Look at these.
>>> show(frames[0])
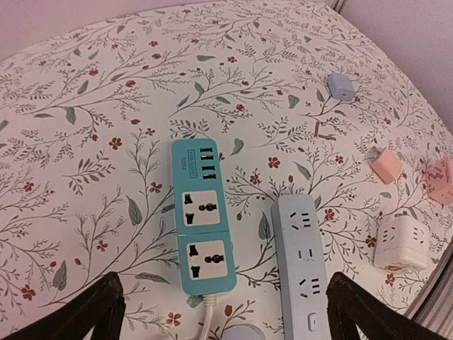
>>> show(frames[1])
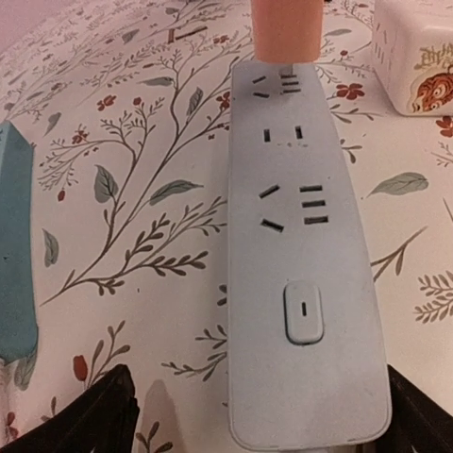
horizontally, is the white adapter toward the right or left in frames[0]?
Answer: right
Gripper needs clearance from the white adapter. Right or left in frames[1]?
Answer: left
